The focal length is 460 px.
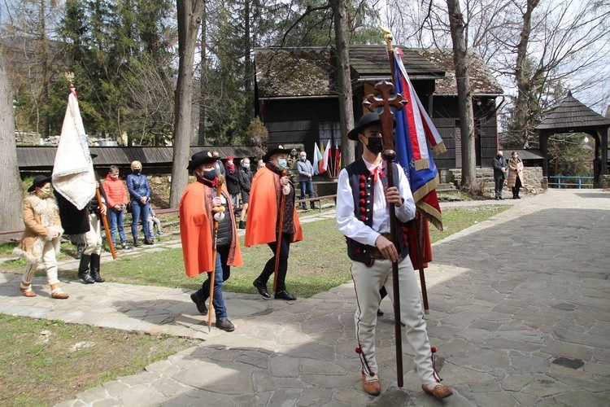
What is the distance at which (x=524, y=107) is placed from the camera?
30.5 metres

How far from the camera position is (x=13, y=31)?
87.6 ft

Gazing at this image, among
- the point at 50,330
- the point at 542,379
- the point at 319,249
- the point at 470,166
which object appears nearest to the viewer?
the point at 542,379

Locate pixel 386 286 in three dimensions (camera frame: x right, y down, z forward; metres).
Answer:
(0.64, 0.64, 3.59)

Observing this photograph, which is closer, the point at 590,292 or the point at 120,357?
the point at 120,357

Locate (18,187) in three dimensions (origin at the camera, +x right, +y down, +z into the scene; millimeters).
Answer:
(-6893, -381, 11109)

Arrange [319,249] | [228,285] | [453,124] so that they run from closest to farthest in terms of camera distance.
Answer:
[228,285]
[319,249]
[453,124]

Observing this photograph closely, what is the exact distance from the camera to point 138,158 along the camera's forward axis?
17203mm

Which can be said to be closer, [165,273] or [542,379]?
[542,379]

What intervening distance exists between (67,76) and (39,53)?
25457 mm

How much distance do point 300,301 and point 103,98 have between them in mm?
23632

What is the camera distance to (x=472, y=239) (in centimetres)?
960

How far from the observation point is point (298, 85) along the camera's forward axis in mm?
20938

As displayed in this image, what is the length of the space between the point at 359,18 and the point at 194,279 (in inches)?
813

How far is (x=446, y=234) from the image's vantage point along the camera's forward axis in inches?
411

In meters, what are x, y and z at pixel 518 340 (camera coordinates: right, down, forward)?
(1.97, 1.26, 4.26)

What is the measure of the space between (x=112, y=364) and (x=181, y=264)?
422 centimetres

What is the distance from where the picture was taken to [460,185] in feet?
62.6

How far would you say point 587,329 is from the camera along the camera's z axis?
4.48 meters

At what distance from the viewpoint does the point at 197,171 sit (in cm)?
492

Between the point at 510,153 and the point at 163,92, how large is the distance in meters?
18.0

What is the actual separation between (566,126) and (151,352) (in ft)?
84.2

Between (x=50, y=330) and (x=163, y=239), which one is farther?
(x=163, y=239)
